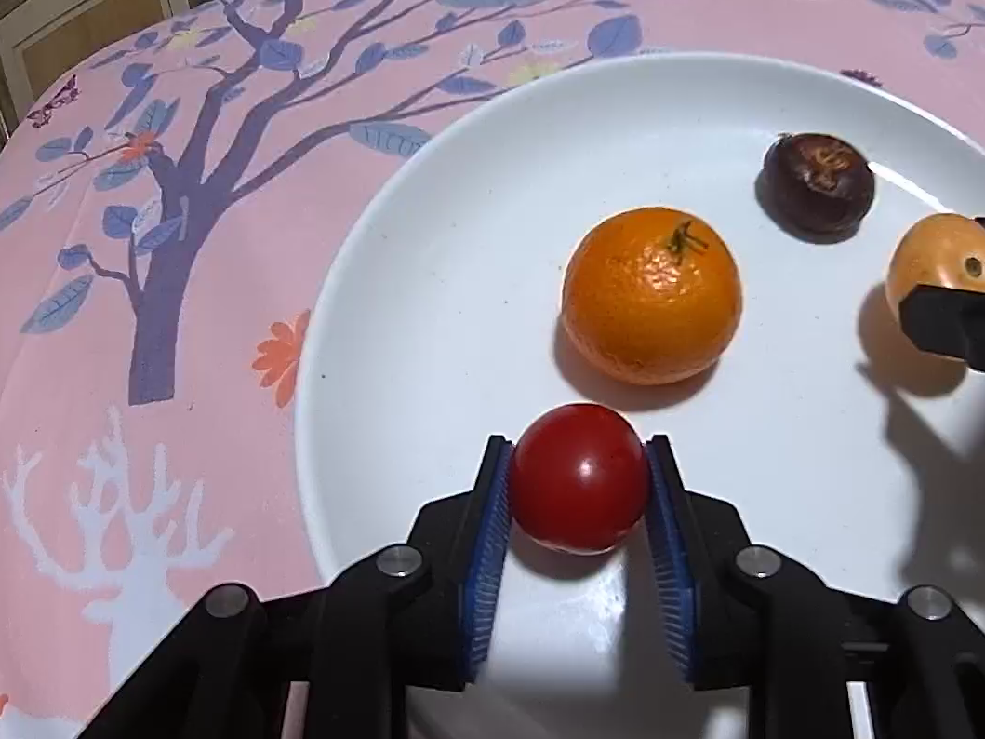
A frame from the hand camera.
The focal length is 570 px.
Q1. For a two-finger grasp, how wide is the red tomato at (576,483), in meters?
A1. 0.028 m.

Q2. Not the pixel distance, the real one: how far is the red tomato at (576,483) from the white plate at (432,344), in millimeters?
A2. 66 mm.

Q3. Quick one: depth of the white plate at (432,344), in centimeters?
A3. 15.2 cm.

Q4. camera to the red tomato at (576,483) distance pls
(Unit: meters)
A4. 0.104 m.

